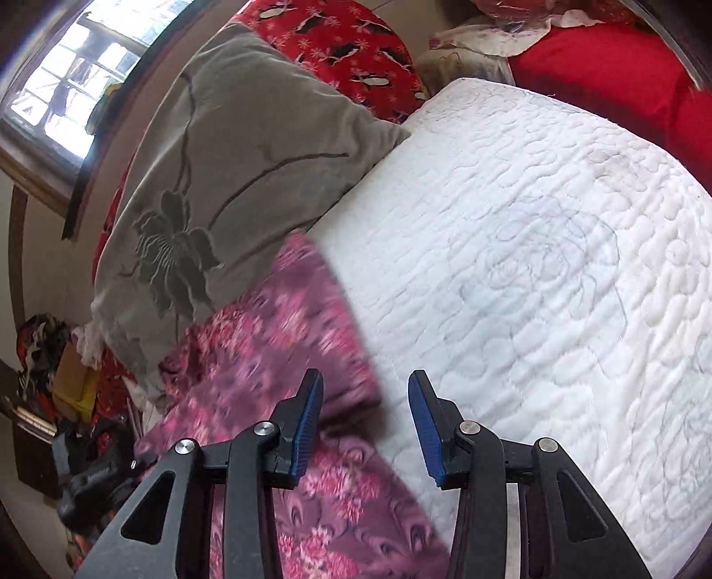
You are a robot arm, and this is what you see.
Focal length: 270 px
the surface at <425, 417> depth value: 8.8cm
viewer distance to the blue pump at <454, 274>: not in view
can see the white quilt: YES
